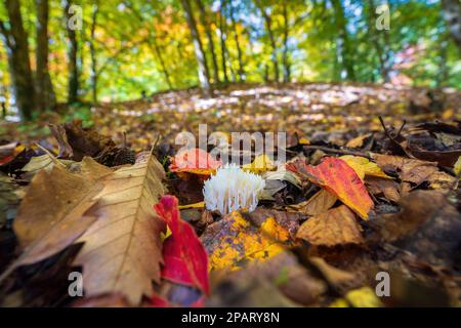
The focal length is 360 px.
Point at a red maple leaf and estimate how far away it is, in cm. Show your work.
Location: (181, 248)
Endpoints: (164, 196), (205, 293)
Size in the image = √((205 - 164)² + (293 - 196)²) = 105 px
Actual size ≈ 6.0 cm
Depth = focal length · actual size / size in the image = 360 · 6.0 / 105 = 20.6 cm
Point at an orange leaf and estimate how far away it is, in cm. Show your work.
Location: (337, 182)
Endpoints: (297, 160), (372, 204)
Size in the image = √((372 - 297)² + (204 - 160)²) = 87 px
Actual size ≈ 6.7 cm
Depth = focal length · actual size / size in the image = 360 · 6.7 / 87 = 27.7 cm
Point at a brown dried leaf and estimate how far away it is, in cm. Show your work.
Location: (125, 234)
Endpoints: (113, 292), (139, 163)
Size in the image = √((139 - 113)² + (292 - 163)²) = 132 px
Actual size ≈ 7.5 cm
Depth = focal length · actual size / size in the image = 360 · 7.5 / 132 = 20.5 cm
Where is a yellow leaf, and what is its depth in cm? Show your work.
Location: (243, 242)
Endpoints: (207, 248), (288, 233)
Size in the image = √((288 - 207)² + (248 - 233)²) = 82 px
Actual size ≈ 5.7 cm
Depth = focal length · actual size / size in the image = 360 · 5.7 / 82 = 25.0 cm
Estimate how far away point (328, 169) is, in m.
0.296
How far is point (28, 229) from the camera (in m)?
0.202
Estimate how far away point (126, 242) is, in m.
0.203
